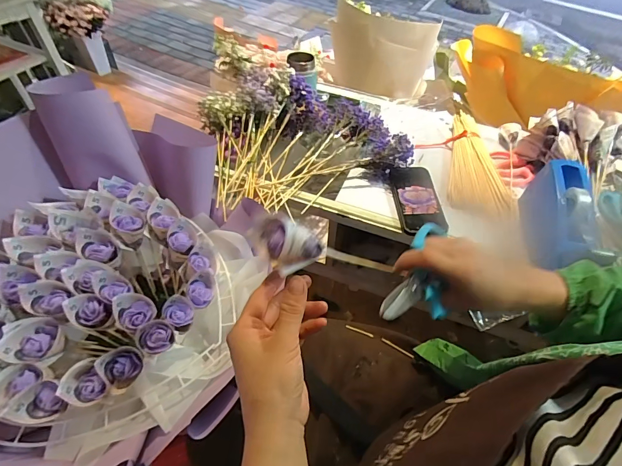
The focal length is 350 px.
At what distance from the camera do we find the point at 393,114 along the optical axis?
78.5 centimetres

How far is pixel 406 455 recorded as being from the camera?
246 mm

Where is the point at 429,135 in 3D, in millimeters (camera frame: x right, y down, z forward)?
(265, -216, 762)

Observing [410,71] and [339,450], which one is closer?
[339,450]

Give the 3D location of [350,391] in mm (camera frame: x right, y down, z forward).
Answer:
(61, 235, 522)

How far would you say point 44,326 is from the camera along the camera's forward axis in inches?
16.13

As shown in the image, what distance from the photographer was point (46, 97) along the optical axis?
1.485ft

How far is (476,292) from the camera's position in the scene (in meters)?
0.32

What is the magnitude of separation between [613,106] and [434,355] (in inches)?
29.81

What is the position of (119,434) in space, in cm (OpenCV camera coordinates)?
(-19.9, 21.2, 39.2)

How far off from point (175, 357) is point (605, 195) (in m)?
0.75

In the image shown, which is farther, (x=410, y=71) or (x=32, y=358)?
(x=410, y=71)

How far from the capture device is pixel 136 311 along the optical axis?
1.401ft

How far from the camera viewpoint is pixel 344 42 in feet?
3.90

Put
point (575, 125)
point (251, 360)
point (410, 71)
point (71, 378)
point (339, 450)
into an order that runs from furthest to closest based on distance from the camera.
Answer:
1. point (410, 71)
2. point (575, 125)
3. point (339, 450)
4. point (71, 378)
5. point (251, 360)

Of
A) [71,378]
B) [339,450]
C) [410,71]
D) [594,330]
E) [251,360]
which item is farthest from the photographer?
[410,71]

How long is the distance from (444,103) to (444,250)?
632mm

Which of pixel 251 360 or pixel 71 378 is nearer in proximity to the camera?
pixel 251 360

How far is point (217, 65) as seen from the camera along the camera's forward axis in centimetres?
128.9

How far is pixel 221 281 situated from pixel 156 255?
133 mm

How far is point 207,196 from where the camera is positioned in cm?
68.4

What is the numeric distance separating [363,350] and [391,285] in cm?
16.4

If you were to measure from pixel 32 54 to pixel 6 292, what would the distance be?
4.046ft
